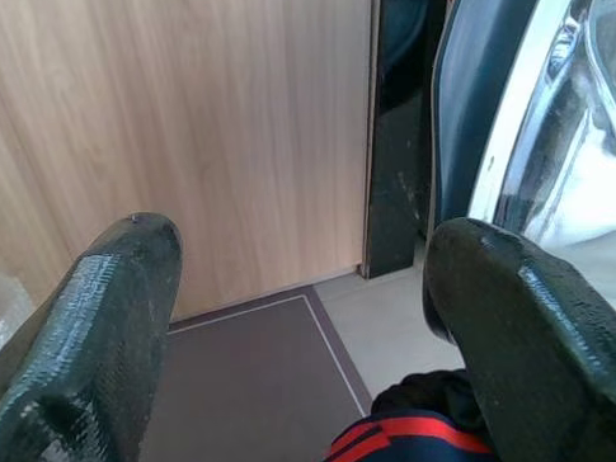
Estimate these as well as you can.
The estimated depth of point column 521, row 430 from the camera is 8 centimeters.
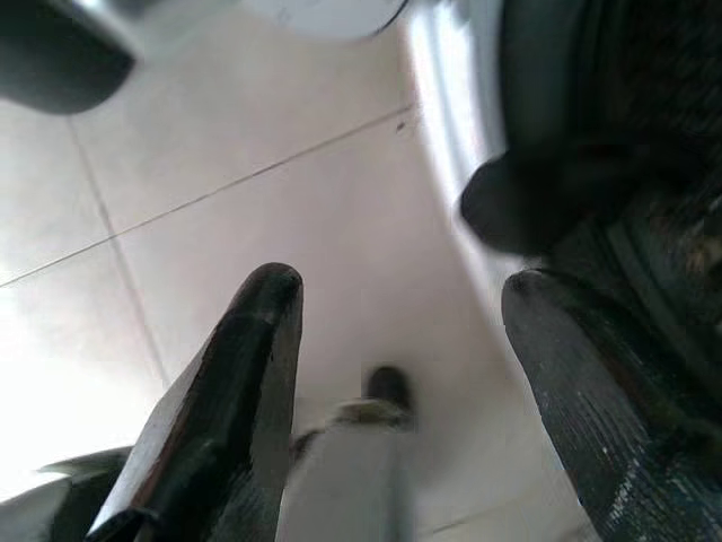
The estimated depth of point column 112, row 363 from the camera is 67 centimeters.
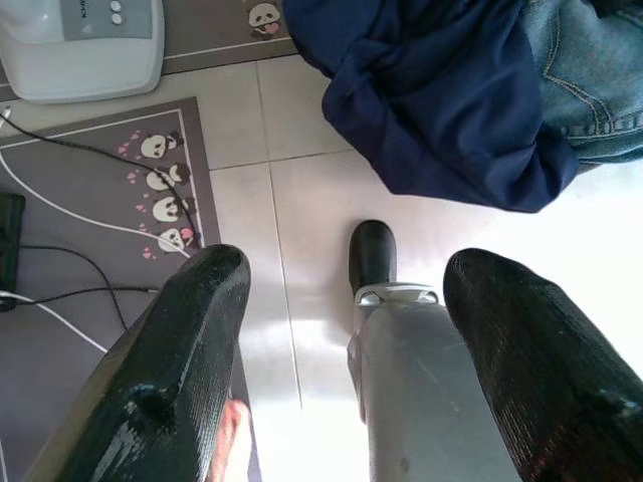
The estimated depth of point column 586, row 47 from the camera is 28 centimeters.
